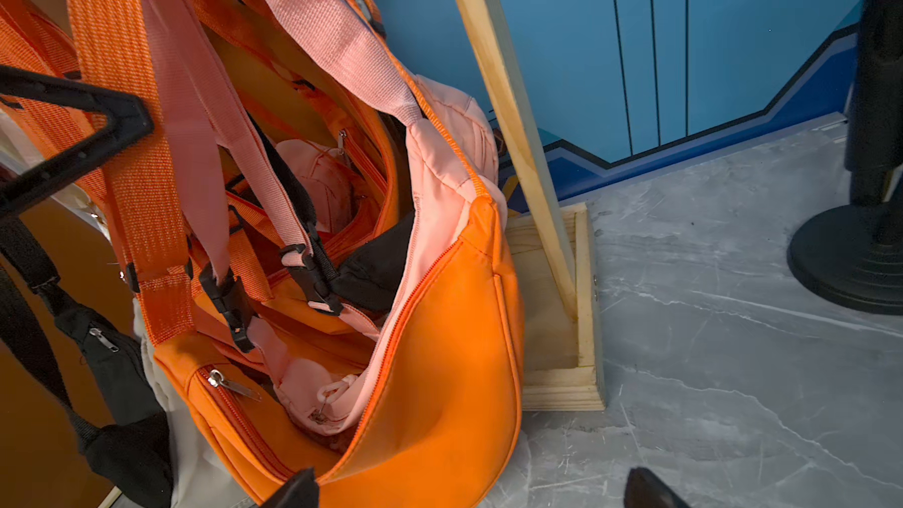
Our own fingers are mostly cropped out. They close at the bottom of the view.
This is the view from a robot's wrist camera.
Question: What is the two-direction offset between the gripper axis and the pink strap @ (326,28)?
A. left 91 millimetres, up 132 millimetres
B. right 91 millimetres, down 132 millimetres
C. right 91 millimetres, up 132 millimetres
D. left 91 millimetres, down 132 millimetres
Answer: A. left 91 millimetres, up 132 millimetres

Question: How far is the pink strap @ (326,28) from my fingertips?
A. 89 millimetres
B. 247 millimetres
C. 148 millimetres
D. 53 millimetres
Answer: B. 247 millimetres

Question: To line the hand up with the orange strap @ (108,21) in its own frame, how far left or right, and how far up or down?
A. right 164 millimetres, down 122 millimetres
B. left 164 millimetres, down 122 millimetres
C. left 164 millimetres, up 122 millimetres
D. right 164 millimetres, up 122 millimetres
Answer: C. left 164 millimetres, up 122 millimetres

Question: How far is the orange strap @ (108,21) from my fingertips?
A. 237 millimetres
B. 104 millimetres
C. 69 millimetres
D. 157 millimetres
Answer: A. 237 millimetres

